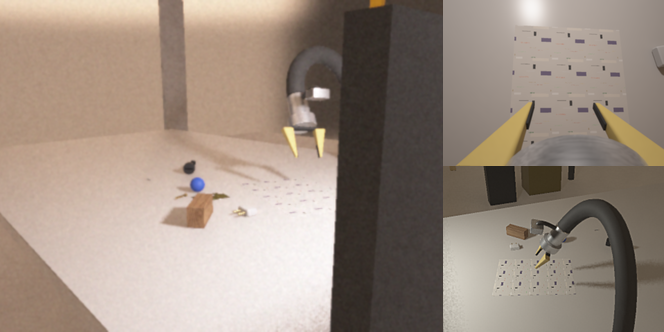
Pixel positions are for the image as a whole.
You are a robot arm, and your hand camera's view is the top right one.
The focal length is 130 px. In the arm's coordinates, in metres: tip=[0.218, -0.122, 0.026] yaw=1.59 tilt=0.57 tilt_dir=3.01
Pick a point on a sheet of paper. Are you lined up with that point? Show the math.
Sheet of paper: pixel (567, 79)
Where the gripper would land: (555, 106)
Error right in the picture: about 0.022 m
Error up in the picture: about 0.050 m
Picture right, in the arm's axes = (cos(yaw), sin(yaw)) = (cos(1.59), sin(1.59)) = (-0.019, 1.000)
Picture up, in the arm's axes = (-sin(yaw), cos(yaw)) = (-1.000, -0.019)
Move = error right * picture right + error up * picture up = 0.022 * (-0.019, 1.000) + 0.050 * (-1.000, -0.019) = (-0.050, 0.021) m
Goal = tip + move = (0.218, -0.122) + (-0.050, 0.021) = (0.168, -0.101) m
Distance to move = sqrt((-0.050)^2 + 0.021^2) = 0.054 m
Lined up (within 0.02 m)? 0.054 >= 0.02, so no
